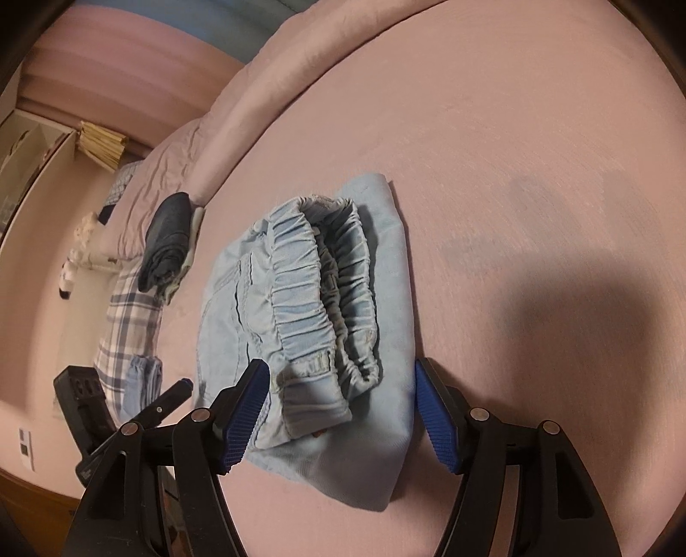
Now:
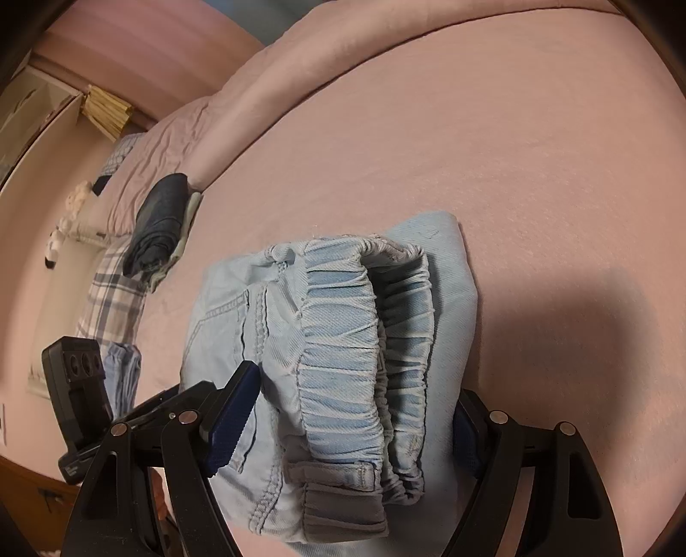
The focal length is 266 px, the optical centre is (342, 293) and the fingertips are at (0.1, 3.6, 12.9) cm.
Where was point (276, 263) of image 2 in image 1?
[258, 235]
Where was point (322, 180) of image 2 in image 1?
[303, 172]
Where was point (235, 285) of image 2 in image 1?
[233, 262]
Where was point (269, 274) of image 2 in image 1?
[254, 245]
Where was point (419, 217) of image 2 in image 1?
[354, 179]
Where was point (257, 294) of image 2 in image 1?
[245, 259]
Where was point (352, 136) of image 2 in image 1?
[322, 133]
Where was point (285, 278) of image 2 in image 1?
[263, 241]
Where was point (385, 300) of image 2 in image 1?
[336, 243]
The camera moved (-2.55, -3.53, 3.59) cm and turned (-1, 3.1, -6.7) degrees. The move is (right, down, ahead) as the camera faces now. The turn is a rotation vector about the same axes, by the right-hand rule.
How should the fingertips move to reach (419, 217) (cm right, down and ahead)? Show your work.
In image 1: (354, 179)
Lens distortion: small
With the camera's turn undone = (354, 179) rotated by (1, -3.1, 6.7) degrees = (353, 175)
Parallax in x = 353 - 419 = -66 px
Pixels from centre = 353 - 342 = 11 px
Depth = (focal length × move right - pixels from centre × move ahead) / parallax = (266 × (-2.55) - 11 × 3.59) / (-66) = (-678.3 - 39.49) / (-66) = -717.79 / (-66) = 10.9 cm
Right of the camera ≈ 3.3 cm
Down from the camera ≈ -3.3 cm
From the fingertips = (right, down, depth) - fingertips = (3.3, -3.3, 10.9) - (0.1, 3.6, 12.9) = (3.2, -6.9, -2.0) cm
If I closed now, would that point be between the fingertips? no
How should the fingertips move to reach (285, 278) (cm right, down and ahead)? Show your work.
In image 1: (263, 241)
Lens distortion: too large to triangulate
Estimated depth ≈ 11.5 cm
Right of the camera = (x - centre x) × depth / focal length = (285 - 342) × 11.5 / 266 = -2.5 cm
Down from the camera = (y - centre y) × depth / focal length = (278 - 293) × 11.5 / 266 = -0.6 cm
From the fingertips = (right, down, depth) - fingertips = (-2.5, -0.6, 11.5) - (0.1, 3.6, 12.9) = (-2.6, -4.2, -1.4) cm
If I closed now, would that point be between the fingertips? no
